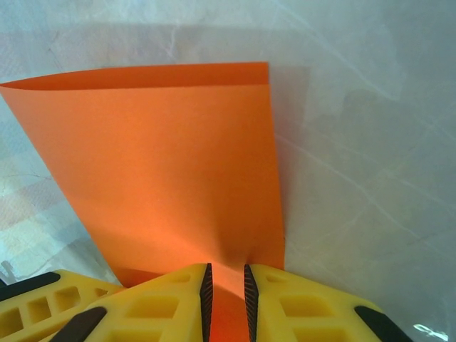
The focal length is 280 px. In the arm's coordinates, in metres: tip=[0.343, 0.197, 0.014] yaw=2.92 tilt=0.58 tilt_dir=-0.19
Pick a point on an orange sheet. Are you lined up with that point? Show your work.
Orange sheet: pixel (159, 153)
Where the gripper would land: (232, 272)
Error right in the image ~ -0.022 m
Error up in the image ~ 0.040 m
Image right, in the arm's axes = (cos(yaw), sin(yaw)) = (cos(2.92), sin(2.92)) = (-0.976, 0.220)
Image up, in the arm's axes = (-sin(yaw), cos(yaw)) = (-0.220, -0.976)
Move = error right * image right + error up * image up = -0.022 * (-0.976, 0.220) + 0.040 * (-0.220, -0.976) = (0.013, -0.044) m
Goal = tip + move = (0.343, 0.197) + (0.013, -0.044) = (0.356, 0.153) m
Length of the move = sqrt(0.013**2 + (-0.044)**2) = 0.046 m
Lined up (within 0.02 m)? 0.046 >= 0.02, so no
